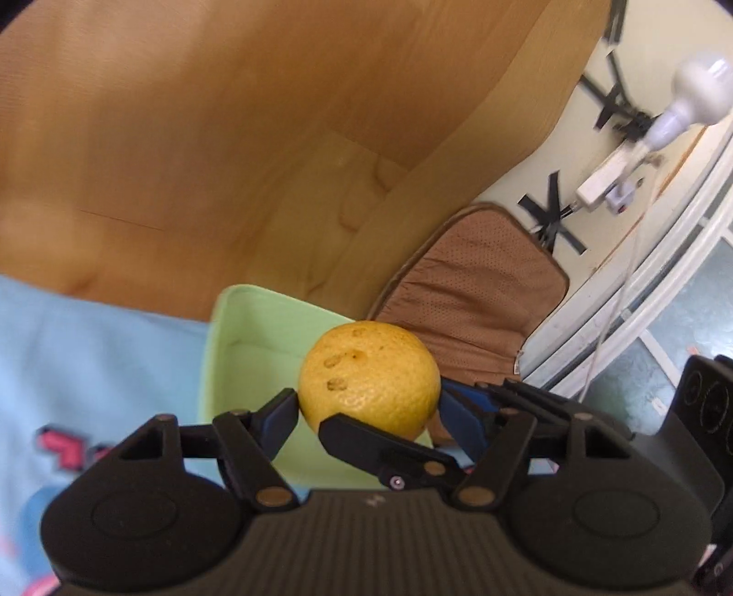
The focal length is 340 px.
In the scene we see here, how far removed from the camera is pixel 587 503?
48mm

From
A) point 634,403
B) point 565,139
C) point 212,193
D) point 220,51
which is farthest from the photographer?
point 634,403

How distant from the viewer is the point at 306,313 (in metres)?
0.299

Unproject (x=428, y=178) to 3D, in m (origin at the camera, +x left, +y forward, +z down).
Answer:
(-0.048, 0.290, -0.124)

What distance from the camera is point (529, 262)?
1.388ft

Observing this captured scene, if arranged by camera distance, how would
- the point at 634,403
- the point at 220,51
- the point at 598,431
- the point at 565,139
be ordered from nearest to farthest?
the point at 598,431
the point at 220,51
the point at 565,139
the point at 634,403

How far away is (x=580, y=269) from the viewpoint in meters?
0.533

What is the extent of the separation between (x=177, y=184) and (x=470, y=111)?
9.45 inches

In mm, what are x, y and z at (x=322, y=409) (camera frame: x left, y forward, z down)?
(20, 122, 35)

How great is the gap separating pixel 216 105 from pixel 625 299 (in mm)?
695

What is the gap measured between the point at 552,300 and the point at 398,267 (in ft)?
1.087

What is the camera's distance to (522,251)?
40.4 centimetres

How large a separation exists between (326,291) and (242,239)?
4.55 inches

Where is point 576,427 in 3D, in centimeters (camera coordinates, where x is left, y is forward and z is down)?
(-5.5, 7.8, 3.0)

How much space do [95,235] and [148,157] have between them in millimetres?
88

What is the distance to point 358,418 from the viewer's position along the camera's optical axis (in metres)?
0.119

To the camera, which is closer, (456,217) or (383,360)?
(383,360)

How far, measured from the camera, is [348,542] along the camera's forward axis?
0.155 ft

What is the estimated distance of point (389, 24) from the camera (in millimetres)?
167

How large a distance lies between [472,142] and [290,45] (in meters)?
0.171

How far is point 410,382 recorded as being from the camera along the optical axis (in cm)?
12.5

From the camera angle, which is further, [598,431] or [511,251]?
[511,251]

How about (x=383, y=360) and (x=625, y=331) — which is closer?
(x=383, y=360)
